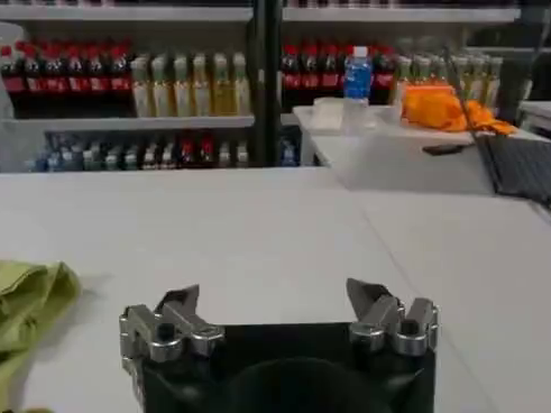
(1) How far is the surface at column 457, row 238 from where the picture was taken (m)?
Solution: Somewhere near 0.489 m.
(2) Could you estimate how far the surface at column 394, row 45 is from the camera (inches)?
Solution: 61.8 in from the camera.
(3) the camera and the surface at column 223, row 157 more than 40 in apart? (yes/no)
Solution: yes
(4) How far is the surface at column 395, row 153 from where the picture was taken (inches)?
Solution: 31.7 in, roughly.
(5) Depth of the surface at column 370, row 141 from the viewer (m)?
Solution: I'd estimate 0.881 m.
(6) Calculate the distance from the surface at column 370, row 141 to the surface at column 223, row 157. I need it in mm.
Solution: About 684 mm.
